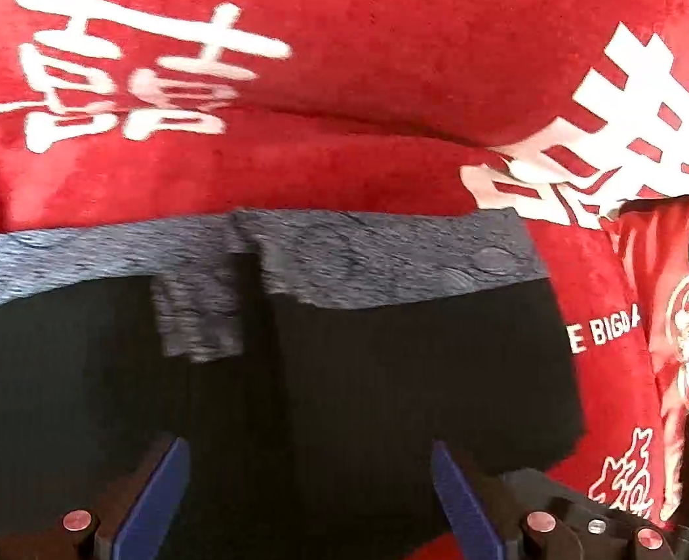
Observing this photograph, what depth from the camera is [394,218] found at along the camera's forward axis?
0.774 ft

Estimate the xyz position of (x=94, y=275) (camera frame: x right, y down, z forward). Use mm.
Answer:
(-114, -5, 162)

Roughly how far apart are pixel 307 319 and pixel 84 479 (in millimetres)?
124

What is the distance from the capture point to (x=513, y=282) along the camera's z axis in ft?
0.787

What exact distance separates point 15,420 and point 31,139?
7.40 inches

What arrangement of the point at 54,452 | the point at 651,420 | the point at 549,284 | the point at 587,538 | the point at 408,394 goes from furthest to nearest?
the point at 651,420 → the point at 549,284 → the point at 408,394 → the point at 54,452 → the point at 587,538

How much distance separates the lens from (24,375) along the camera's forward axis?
136 millimetres

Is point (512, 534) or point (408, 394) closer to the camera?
point (512, 534)

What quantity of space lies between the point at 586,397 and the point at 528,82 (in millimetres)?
263

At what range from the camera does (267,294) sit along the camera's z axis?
18.5cm

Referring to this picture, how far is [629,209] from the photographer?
1.503 feet

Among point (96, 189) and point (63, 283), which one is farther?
point (96, 189)

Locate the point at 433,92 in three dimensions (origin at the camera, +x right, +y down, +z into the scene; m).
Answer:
(0.059, -0.122, 0.239)

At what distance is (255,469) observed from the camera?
0.498 ft

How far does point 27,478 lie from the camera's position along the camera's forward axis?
11.9 centimetres

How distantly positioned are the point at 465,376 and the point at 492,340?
3.0 centimetres

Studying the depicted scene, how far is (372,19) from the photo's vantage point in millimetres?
183

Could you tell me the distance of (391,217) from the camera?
9.31 inches

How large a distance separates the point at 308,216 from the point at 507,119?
0.180 meters

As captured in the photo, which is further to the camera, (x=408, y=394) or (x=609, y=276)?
(x=609, y=276)

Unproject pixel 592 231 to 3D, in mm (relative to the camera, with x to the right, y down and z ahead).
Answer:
(307, -69, 433)

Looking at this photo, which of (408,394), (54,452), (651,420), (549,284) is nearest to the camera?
(54,452)

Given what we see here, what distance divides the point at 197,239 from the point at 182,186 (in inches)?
2.13
